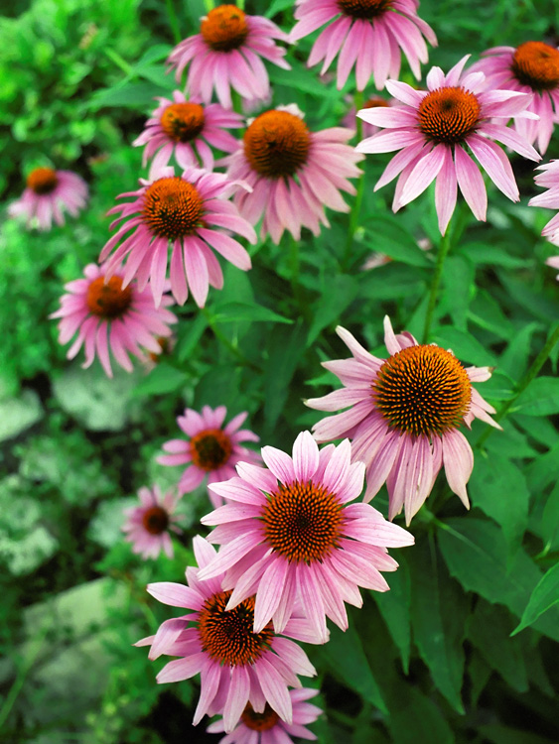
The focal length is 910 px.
Quick one: depth of the green leaf at pixel (434, 623) (metres)? I'd estimate 0.472 metres.
